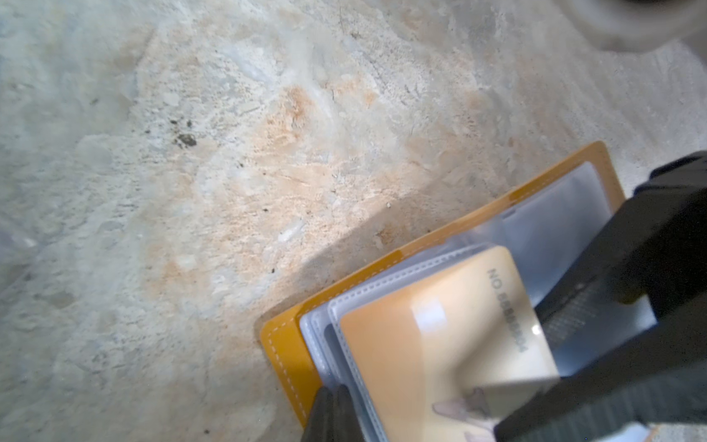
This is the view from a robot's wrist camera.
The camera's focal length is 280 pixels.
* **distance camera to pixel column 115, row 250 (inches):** 3
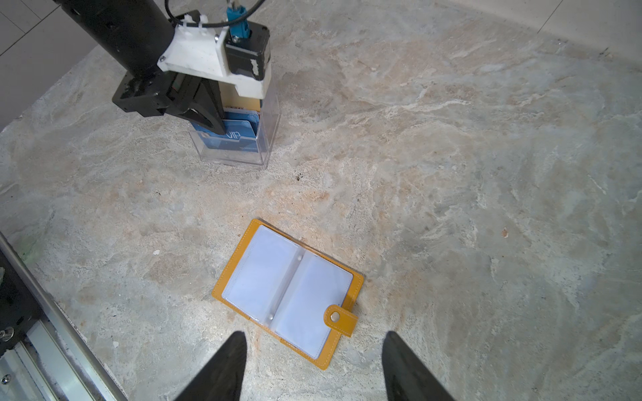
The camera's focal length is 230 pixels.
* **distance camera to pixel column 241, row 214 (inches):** 12
